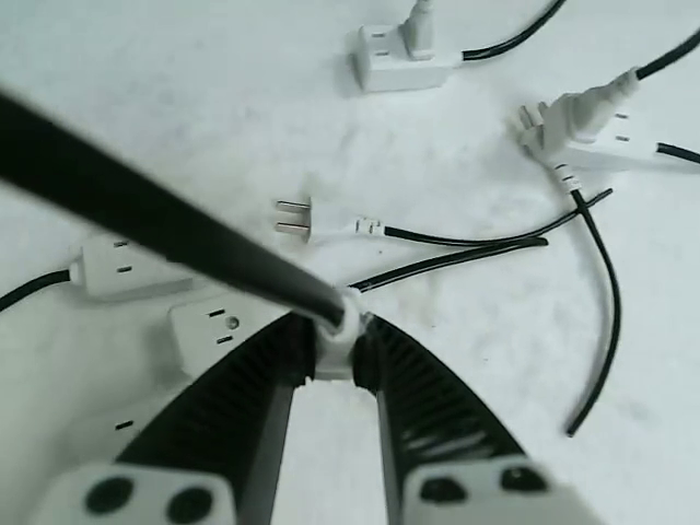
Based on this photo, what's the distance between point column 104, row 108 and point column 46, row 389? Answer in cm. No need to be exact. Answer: 15 centimeters
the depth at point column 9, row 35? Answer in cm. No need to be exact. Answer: 27 centimeters
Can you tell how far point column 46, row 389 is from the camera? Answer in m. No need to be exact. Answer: 0.22 meters
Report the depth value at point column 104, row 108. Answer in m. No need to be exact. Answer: 0.26 meters
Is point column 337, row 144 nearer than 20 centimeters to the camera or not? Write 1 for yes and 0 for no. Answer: 0
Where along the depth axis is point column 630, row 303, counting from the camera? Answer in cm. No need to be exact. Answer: 25 centimeters
